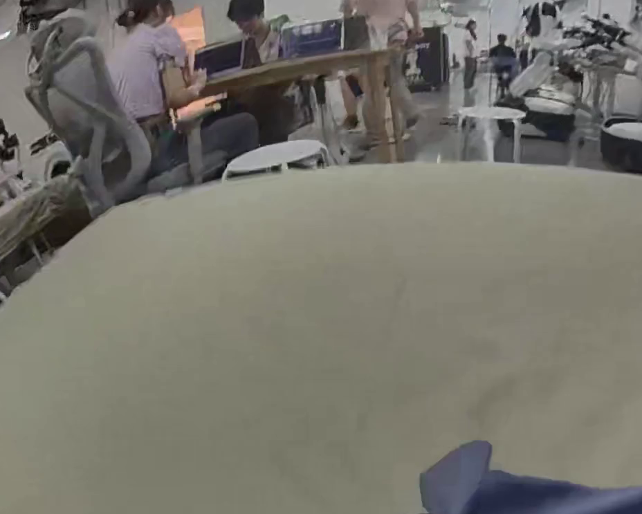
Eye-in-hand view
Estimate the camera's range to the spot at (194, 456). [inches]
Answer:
9.9 in or so.
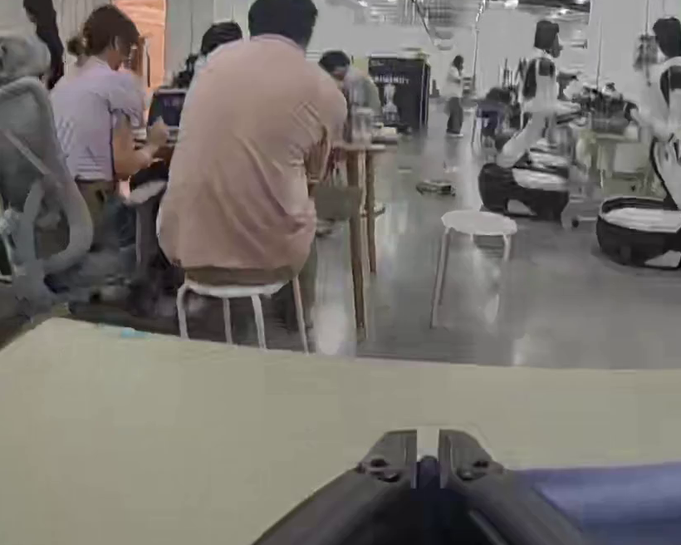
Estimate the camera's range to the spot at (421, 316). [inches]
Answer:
82.1 in or so.
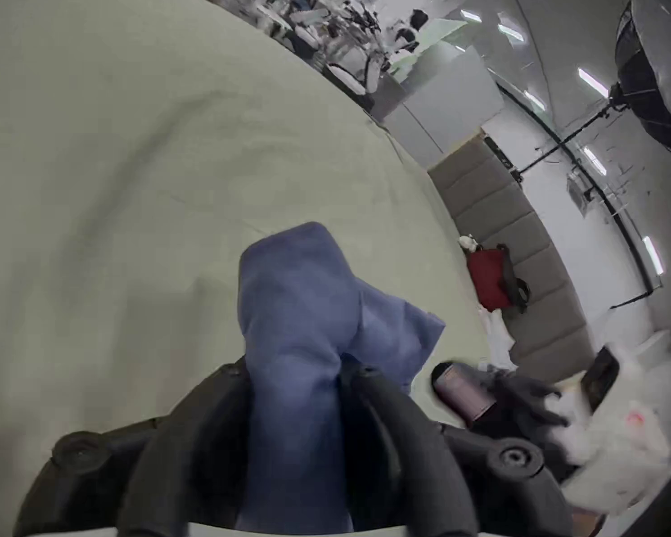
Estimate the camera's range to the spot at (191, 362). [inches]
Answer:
4.9 in or so.
